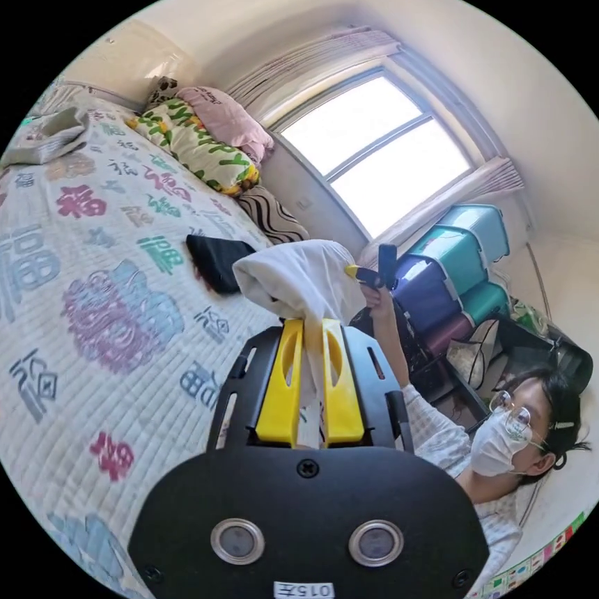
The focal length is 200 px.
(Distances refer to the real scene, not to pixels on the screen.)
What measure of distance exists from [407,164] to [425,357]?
167.8cm

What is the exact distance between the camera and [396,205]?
4.934 ft

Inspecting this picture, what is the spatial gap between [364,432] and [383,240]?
5.008 ft

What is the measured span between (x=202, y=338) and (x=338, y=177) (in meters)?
1.742

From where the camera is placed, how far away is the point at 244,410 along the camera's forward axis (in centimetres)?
6.5

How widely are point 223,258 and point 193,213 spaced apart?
0.250m

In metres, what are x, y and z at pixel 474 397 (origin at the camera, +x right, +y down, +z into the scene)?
(0.796, 0.434, 0.588)

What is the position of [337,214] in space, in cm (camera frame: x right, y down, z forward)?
(29.4, -68.7, 147.1)

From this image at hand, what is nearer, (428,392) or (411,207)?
(428,392)

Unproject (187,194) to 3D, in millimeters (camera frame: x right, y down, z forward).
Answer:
(-432, -406, 629)

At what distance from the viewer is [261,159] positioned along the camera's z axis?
1.191 meters

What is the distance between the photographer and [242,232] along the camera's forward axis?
856 mm

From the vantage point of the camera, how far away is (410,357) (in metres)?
1.040

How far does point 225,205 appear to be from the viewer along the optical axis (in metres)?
0.919

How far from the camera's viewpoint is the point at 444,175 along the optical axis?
1.350 metres

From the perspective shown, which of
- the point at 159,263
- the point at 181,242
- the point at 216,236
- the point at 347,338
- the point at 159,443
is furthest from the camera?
the point at 216,236

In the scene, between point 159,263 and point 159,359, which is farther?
point 159,263

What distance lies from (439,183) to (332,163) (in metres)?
1.039

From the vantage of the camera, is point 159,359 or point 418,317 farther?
point 418,317

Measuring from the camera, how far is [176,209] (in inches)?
19.34

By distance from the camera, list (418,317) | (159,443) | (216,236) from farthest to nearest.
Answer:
(418,317) > (216,236) > (159,443)

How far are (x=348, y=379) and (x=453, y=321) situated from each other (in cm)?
128.9

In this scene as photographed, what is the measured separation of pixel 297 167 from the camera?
137.7 cm
